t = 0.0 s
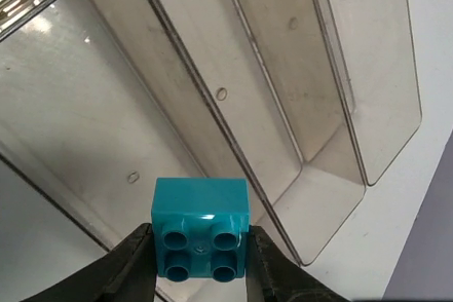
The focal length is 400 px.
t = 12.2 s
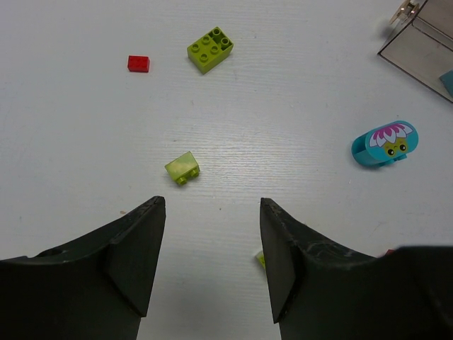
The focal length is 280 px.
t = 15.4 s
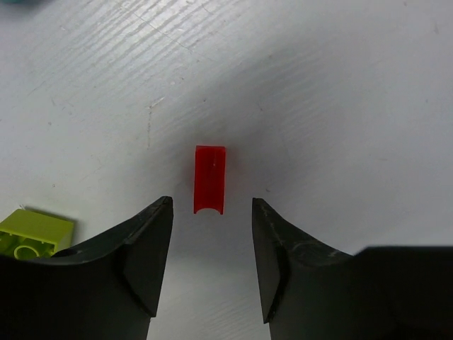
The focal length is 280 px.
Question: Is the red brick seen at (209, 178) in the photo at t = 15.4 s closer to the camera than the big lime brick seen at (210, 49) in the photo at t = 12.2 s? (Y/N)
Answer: Y.

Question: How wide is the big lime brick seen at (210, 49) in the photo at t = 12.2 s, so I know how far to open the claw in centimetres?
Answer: 5.0

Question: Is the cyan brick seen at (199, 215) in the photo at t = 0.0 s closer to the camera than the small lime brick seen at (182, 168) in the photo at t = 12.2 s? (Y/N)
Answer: Y.

